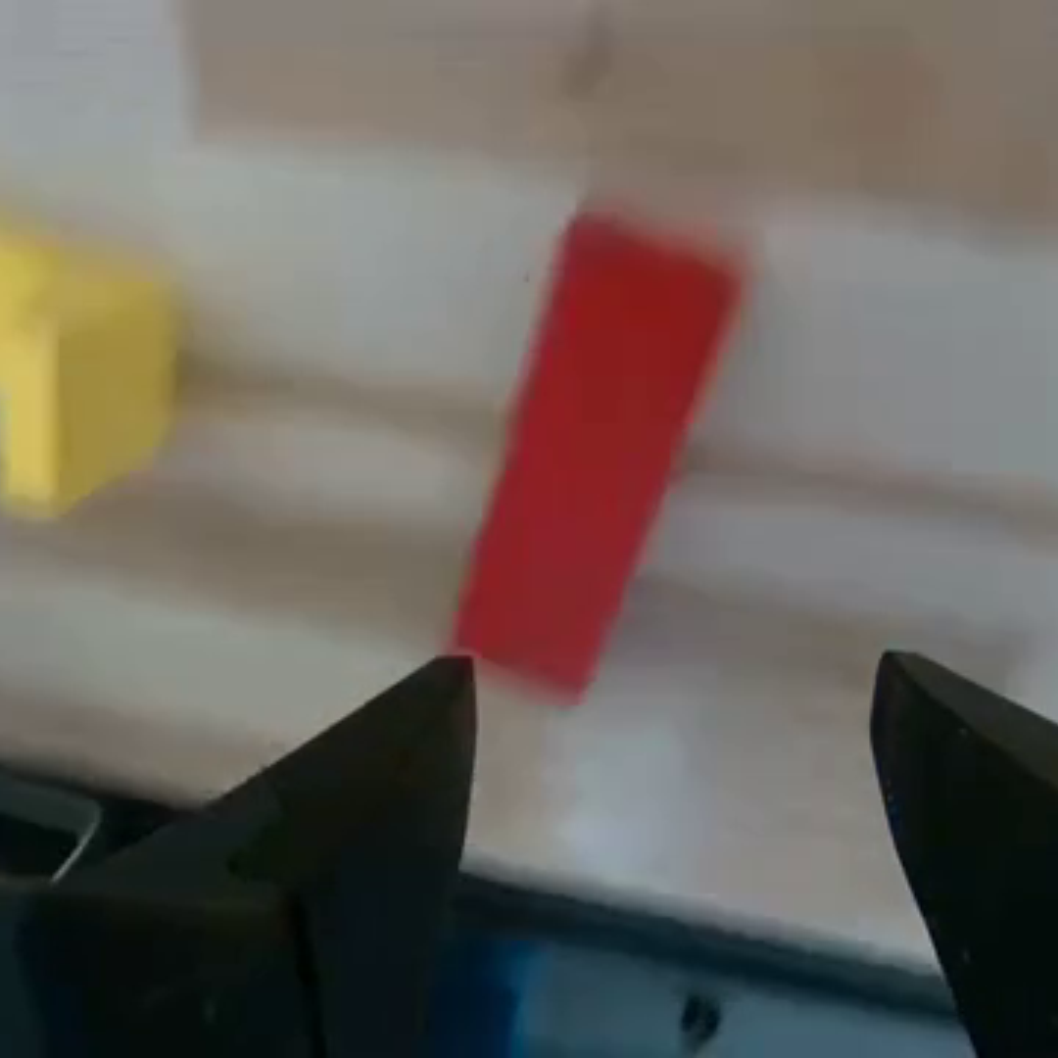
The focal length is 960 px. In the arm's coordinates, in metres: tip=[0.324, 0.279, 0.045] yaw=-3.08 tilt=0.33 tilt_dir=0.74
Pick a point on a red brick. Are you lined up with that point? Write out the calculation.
Red brick: pixel (598, 442)
Where the gripper would land: (736, 488)
Offset right in the image: about -0.019 m
Offset up in the image: about 0.012 m
Image right, in the arm's axes = (cos(yaw), sin(yaw)) = (cos(-3.08), sin(-3.08)) = (-0.998, -0.062)
Image up, in the arm's axes = (-sin(yaw), cos(yaw)) = (0.062, -0.998)
Move = offset right * image right + offset up * image up = -0.019 * (-0.998, -0.062) + 0.012 * (0.062, -0.998) = (0.020, -0.011) m
Target = tip + move = (0.324, 0.279) + (0.020, -0.011) = (0.344, 0.268) m
Length of the move = sqrt(0.020^2 + (-0.011)^2) = 0.023 m
Lined up (within 0.02 m)? 0.023 >= 0.02, so no
